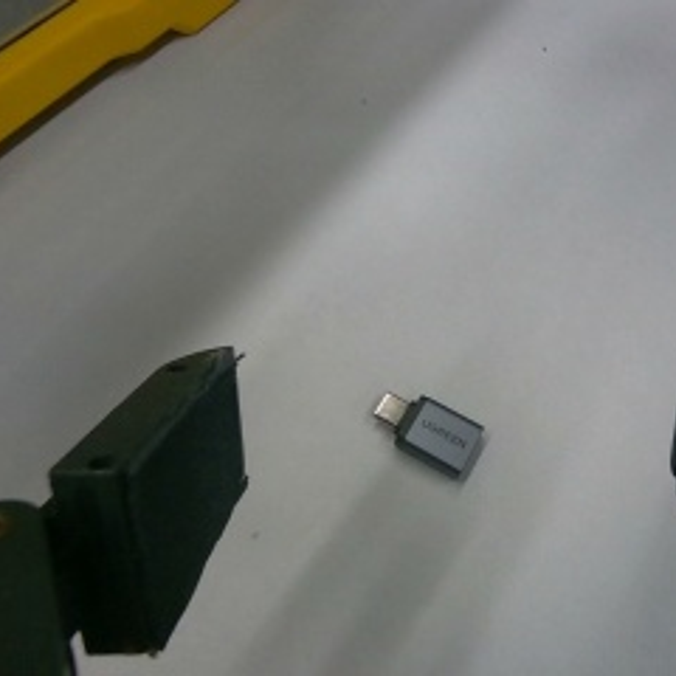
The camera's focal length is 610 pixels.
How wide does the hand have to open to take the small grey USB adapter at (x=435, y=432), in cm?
1.4 centimeters
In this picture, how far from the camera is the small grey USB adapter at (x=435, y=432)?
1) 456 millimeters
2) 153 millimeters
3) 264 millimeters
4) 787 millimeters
2
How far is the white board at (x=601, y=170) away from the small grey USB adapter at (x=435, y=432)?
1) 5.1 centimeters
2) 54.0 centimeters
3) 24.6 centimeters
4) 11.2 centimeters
4
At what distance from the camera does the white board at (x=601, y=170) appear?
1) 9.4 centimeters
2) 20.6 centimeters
2
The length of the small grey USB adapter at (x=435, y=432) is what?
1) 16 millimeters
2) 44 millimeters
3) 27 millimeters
3
